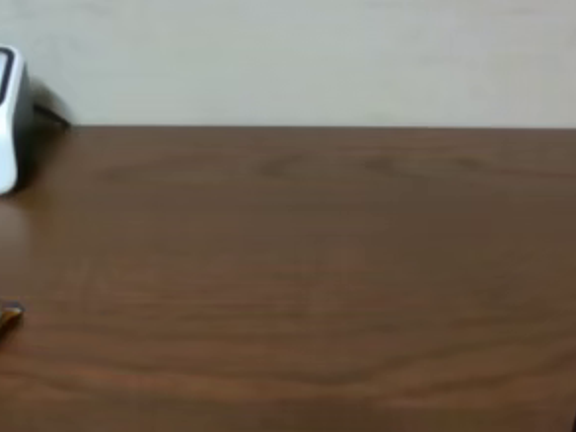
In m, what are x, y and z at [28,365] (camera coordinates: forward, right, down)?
(0.332, -0.140, 0.081)

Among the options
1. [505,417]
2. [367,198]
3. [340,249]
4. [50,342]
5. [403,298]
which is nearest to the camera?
[505,417]

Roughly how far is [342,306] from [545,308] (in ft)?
0.395

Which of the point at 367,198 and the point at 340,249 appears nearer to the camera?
the point at 340,249

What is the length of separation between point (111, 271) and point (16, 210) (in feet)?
0.388

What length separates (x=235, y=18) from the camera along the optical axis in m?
0.560

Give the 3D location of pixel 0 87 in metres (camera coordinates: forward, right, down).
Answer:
(0.479, -0.223, -0.099)

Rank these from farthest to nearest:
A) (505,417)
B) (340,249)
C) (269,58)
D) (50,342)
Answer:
(269,58) → (340,249) → (50,342) → (505,417)

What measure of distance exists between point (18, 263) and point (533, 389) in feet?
1.044

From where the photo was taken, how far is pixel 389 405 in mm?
321

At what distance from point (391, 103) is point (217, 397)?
374mm

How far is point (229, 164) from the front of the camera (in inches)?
21.54

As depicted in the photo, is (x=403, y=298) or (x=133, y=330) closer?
(x=133, y=330)

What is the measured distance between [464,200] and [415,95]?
144mm

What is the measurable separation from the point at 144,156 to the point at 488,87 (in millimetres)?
320

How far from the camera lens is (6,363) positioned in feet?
1.088

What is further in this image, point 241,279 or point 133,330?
point 241,279

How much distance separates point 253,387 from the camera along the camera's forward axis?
326mm

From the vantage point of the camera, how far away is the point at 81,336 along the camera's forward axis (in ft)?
1.162

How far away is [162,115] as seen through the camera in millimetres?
604

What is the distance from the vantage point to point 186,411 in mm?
311

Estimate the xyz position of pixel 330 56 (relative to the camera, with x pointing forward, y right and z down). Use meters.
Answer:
(0.582, 0.037, -0.143)

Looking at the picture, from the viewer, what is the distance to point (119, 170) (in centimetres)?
53.1
